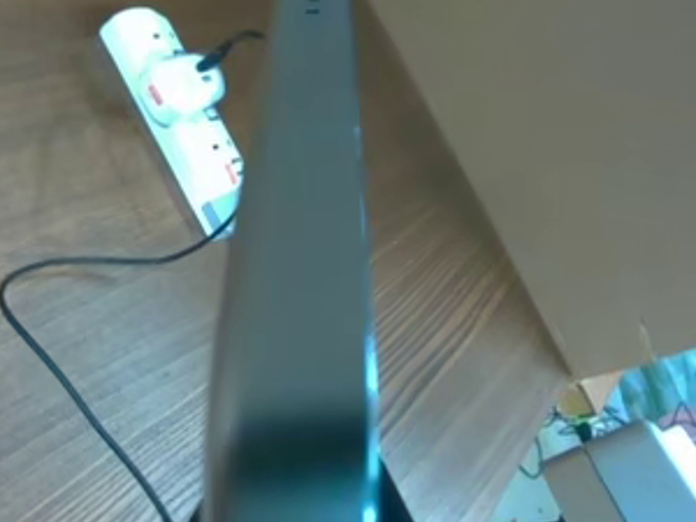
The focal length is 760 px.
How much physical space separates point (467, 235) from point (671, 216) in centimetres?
22.5

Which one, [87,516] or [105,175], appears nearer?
[87,516]

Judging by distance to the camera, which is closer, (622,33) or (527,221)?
(622,33)

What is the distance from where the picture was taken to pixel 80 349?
51.4 centimetres

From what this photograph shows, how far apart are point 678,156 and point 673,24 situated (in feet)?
0.458

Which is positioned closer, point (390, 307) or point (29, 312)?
point (29, 312)

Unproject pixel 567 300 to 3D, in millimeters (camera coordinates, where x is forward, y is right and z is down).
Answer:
(952, 270, 47)

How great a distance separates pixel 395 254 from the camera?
80.4cm

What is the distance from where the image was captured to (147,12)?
0.621 m

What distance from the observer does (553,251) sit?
93.7 cm

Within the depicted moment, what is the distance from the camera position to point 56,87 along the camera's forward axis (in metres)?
0.565

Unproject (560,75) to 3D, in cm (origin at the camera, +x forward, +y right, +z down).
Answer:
(84.9, 23.8, -21.0)

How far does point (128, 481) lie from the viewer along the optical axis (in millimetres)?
511

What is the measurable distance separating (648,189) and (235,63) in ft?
1.553

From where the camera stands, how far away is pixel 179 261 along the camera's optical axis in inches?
23.61

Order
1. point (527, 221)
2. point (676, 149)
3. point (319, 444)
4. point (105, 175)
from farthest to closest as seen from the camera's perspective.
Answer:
point (527, 221)
point (676, 149)
point (105, 175)
point (319, 444)

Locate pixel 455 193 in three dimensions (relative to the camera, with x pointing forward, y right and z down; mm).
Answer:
(928, 131, -83)

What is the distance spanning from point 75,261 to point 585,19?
1.948 ft

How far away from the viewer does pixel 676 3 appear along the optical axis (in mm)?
763

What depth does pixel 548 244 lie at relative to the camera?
937 millimetres

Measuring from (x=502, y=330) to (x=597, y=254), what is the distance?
145 mm

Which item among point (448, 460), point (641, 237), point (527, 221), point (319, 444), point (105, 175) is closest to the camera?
point (319, 444)

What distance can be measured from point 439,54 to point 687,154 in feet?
0.997
